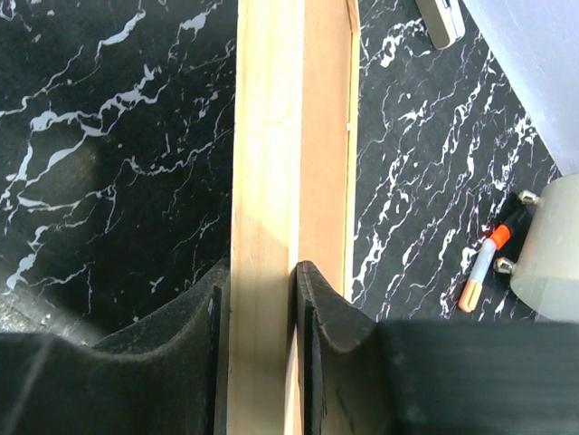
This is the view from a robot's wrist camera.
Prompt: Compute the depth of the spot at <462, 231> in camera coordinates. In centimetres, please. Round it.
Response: Roughly 58 cm.

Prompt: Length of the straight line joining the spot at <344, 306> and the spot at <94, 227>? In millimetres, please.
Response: Roughly 290 mm in a straight line.

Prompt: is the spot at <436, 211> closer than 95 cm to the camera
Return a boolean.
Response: true

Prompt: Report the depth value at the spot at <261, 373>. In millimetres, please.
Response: 135 mm, roughly.

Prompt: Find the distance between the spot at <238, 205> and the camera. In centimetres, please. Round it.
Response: About 13 cm from the camera.

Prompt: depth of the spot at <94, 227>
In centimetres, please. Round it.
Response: It's 32 cm away.

